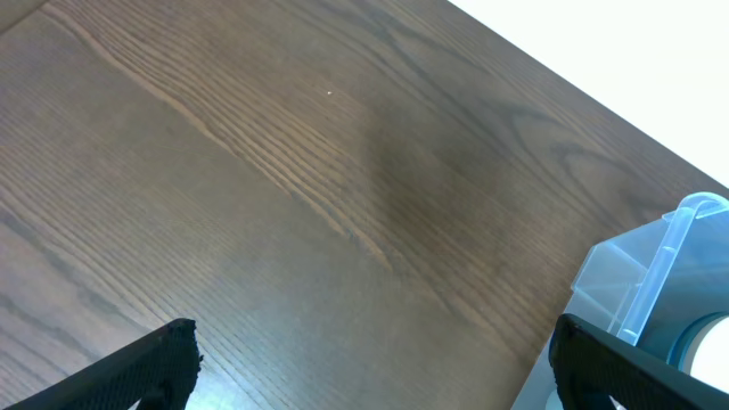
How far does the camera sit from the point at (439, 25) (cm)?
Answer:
49.9 cm
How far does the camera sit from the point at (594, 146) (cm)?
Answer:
47.9 cm
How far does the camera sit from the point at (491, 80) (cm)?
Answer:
48.5 cm
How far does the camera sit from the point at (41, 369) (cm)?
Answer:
33.1 cm
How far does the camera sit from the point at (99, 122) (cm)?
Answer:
40.0 cm
